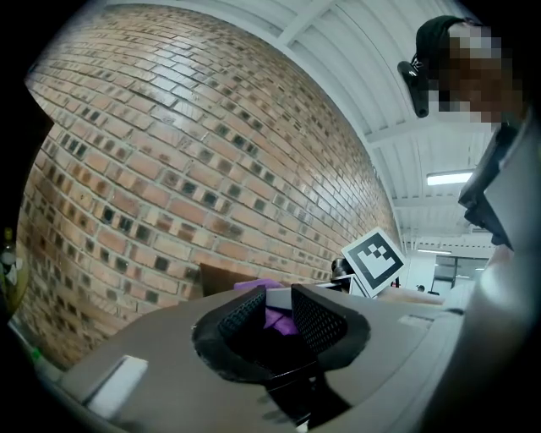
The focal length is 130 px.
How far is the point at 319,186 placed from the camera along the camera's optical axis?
26.09 inches

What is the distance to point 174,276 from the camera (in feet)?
1.029

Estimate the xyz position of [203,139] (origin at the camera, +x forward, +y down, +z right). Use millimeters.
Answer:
(358, -261, -239)

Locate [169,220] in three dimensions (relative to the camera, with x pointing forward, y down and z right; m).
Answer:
(0.314, 0.009, -0.309)

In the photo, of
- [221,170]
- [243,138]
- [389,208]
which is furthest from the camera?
[389,208]

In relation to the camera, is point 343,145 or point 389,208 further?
point 389,208

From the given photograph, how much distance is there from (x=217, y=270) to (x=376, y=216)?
1623 millimetres

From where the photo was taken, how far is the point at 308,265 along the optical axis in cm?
61.2

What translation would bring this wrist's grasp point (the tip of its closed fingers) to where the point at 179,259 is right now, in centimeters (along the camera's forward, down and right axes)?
(21.6, 7.5, -29.7)

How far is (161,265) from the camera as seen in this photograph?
11.58 inches

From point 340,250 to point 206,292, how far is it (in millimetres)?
813

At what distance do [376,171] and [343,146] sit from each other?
2.979ft

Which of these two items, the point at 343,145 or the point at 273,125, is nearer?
the point at 273,125

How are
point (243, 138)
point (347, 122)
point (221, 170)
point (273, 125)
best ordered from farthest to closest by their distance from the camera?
point (347, 122) > point (273, 125) > point (243, 138) > point (221, 170)

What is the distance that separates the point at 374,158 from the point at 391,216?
1252 millimetres

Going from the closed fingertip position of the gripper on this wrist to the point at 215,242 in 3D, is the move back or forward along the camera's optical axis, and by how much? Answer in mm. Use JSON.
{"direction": "forward", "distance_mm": 278}

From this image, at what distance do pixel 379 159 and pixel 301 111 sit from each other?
1.807 metres

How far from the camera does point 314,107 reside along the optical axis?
0.680m

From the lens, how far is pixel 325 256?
0.692 meters

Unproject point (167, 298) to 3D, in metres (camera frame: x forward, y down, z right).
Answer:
(0.293, 0.257, -0.339)

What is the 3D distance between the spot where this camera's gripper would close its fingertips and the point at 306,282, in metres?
0.595

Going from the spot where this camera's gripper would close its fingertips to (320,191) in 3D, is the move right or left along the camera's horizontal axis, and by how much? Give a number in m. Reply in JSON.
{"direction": "right", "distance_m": 0.246}

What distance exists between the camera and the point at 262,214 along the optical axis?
47.9 centimetres

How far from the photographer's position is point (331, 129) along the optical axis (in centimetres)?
76.6

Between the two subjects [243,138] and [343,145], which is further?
[343,145]

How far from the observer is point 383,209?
1.436 metres

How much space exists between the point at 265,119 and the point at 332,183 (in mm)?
521
